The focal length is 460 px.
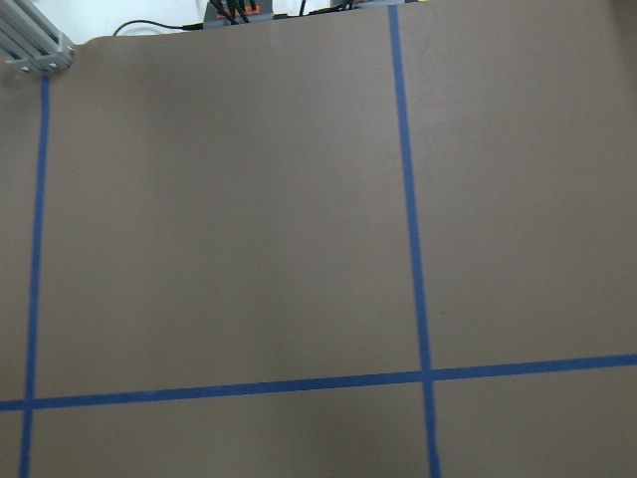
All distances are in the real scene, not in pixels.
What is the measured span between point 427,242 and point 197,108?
288mm

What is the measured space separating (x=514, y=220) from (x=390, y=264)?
0.130m

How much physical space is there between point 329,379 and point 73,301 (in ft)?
0.906

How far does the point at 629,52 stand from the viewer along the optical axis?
0.483m

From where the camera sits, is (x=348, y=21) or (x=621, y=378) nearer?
(x=621, y=378)

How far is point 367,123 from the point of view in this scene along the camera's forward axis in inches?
19.25

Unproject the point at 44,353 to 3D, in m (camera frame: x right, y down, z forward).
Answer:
(-0.279, 0.118, 0.466)

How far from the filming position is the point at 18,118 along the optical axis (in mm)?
522

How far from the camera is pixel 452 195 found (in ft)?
1.531

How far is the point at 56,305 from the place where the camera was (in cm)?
47.5

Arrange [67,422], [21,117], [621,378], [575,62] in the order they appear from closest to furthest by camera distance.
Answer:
[621,378] < [67,422] < [575,62] < [21,117]

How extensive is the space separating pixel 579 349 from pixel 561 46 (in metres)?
0.316

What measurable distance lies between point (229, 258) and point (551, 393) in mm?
334

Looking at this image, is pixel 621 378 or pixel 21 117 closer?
pixel 621 378

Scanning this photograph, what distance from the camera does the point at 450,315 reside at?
443 mm

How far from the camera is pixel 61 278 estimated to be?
0.480 meters

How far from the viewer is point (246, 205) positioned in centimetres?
48.1

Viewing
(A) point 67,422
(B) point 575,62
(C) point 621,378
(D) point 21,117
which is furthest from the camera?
(D) point 21,117

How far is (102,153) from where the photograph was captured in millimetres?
505

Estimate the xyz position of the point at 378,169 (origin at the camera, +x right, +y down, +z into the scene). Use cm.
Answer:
(6.2, -7.0, 47.8)

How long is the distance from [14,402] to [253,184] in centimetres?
32.5

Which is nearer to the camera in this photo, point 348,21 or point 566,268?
point 566,268

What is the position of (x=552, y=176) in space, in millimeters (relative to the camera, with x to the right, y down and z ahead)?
(236, -61, 463)
